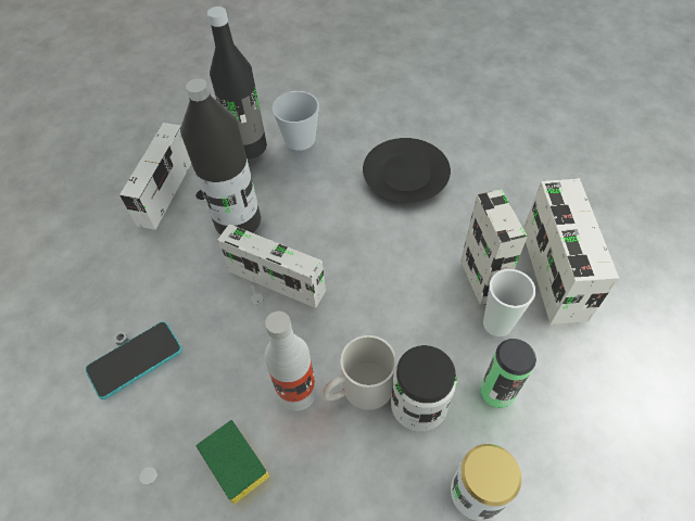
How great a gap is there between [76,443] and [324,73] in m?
0.903

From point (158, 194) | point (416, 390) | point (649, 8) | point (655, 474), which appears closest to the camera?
point (416, 390)

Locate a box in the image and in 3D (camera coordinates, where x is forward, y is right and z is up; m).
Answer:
(491,241), at (0.837, 0.212, 0.028)

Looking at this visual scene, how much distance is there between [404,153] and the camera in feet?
3.750

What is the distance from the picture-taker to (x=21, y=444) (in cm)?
84.2

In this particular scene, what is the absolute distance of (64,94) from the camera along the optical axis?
4.199 feet

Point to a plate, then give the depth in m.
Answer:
(406, 169), 1.120 m

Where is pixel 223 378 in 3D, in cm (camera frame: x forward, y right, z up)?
(89.1, -19.5, -18.5)

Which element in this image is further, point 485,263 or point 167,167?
point 167,167

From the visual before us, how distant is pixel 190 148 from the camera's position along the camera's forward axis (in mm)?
861

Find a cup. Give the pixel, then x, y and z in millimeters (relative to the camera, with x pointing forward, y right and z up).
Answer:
[297, 112], at (1166, -103, 304)

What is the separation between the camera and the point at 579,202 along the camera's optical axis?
0.895 m

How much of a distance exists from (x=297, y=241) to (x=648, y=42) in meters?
0.968

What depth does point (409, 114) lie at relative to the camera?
121.3cm

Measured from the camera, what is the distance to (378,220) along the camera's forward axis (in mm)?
1056

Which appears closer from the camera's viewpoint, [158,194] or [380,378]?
[380,378]

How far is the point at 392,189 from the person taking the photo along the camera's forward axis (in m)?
1.089

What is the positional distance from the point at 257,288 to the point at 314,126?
0.355 metres

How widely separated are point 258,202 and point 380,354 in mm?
406

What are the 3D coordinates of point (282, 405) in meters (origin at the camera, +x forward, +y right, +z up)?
(0.861, -0.098, -0.219)
